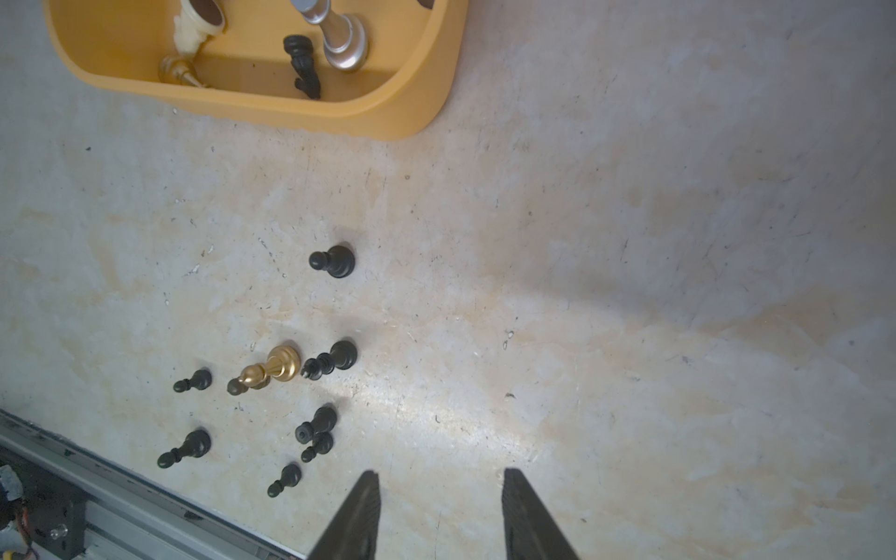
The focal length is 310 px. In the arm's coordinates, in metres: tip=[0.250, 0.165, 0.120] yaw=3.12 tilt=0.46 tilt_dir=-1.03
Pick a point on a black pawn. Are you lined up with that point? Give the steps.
Black pawn: pixel (334, 261)
Where the gripper would land: (489, 363)
Offset right in the picture ≈ -0.099 m
Offset up in the picture ≈ 0.060 m
Picture right, in the arm's axes = (cos(yaw), sin(yaw)) = (cos(3.12), sin(3.12)) = (-1.000, 0.022)
Picture up, in the arm's axes = (-sin(yaw), cos(yaw)) = (-0.022, -1.000)
Move = offset right × picture right + offset up × picture up = -0.099 × (-1.000, 0.022) + 0.060 × (-0.022, -1.000) = (0.098, -0.062) m
New position = tip + move = (0.250, 0.165) + (0.098, -0.062) = (0.348, 0.103) m
Length of the move = √(0.098² + (-0.062)²) = 0.116 m
Lined up (within 0.02 m)? 0.116 ≥ 0.02, so no
